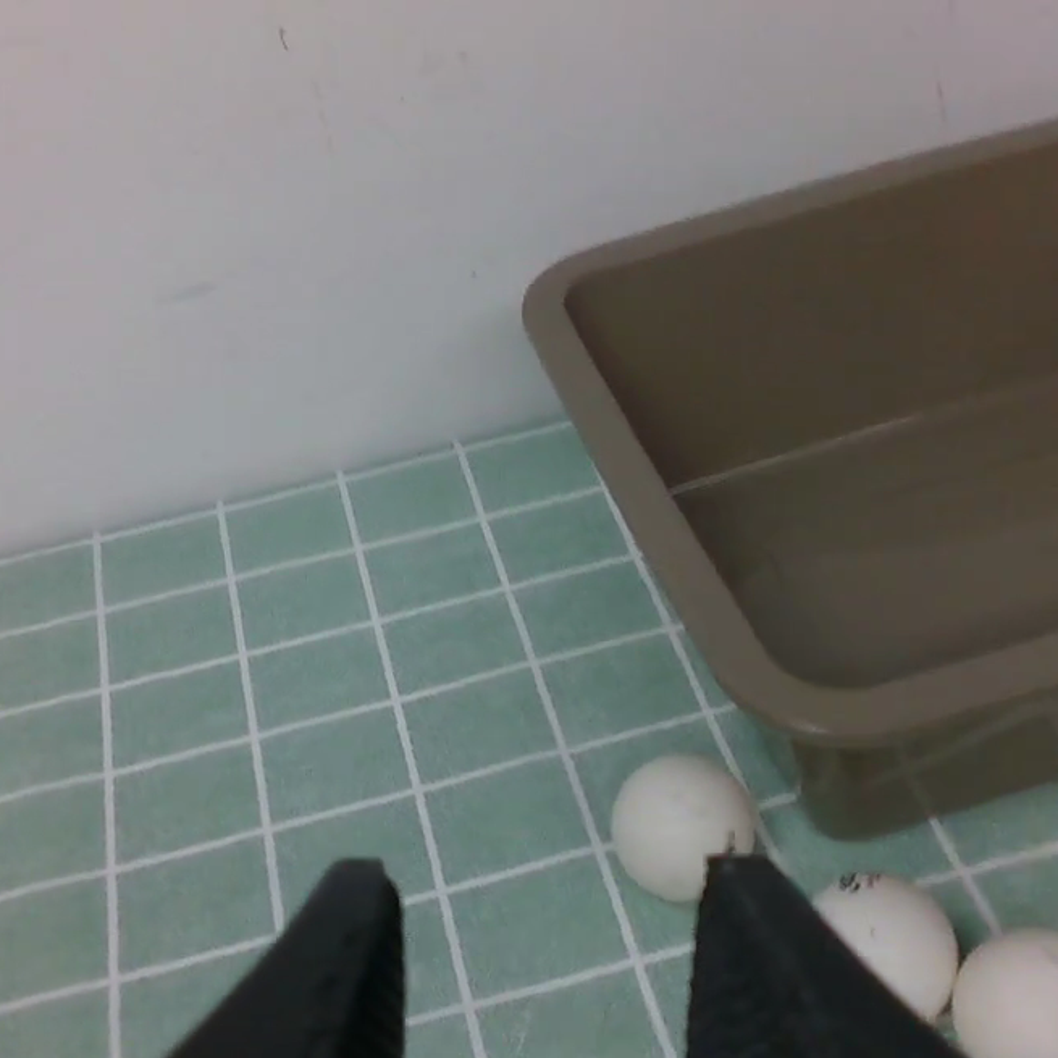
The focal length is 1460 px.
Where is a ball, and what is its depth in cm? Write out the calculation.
Position in the image: (684, 805)
Edges: (625, 870), (732, 777)
Size in the image = sqrt((732 - 625)^2 + (870 - 777)^2) = 142 px
Real size: about 3.9 cm
Distance from the camera = focal length * real size / size in the image = 1460 * 3.9 / 142 = 40.1 cm
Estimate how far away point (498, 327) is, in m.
0.56
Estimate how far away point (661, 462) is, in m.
0.54
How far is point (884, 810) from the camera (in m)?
0.41
